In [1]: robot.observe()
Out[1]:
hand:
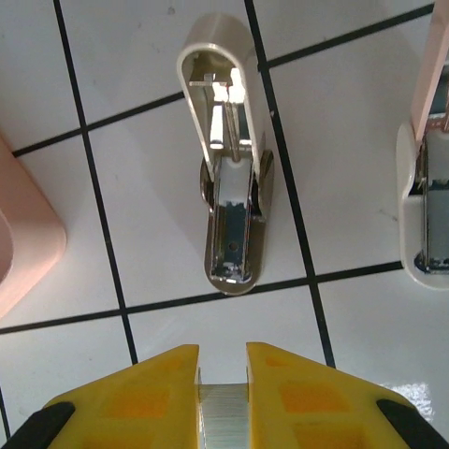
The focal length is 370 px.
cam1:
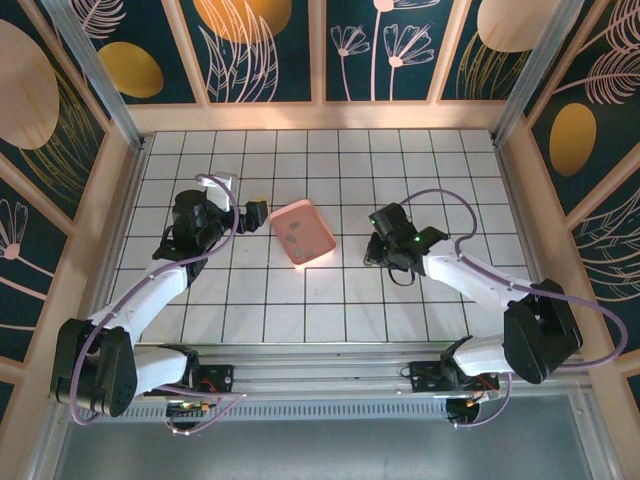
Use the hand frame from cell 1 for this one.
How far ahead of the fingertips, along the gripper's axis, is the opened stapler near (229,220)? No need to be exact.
~8 centimeters.
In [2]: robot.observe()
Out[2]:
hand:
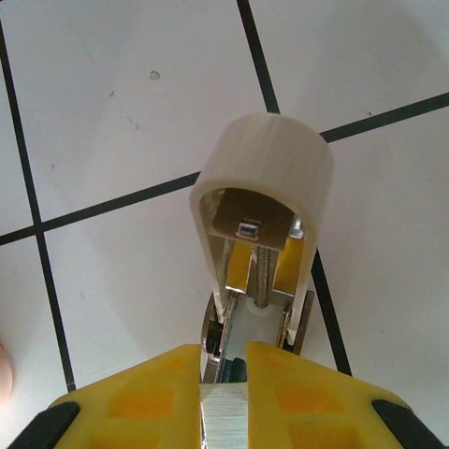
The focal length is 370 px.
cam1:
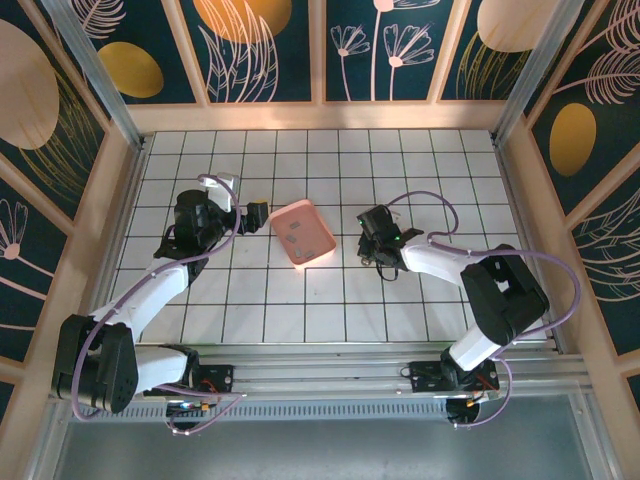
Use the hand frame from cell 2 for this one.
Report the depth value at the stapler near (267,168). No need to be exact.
~5 centimeters.
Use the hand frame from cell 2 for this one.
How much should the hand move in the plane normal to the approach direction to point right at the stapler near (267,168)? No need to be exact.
Right: 1 centimeter, up: 6 centimeters.
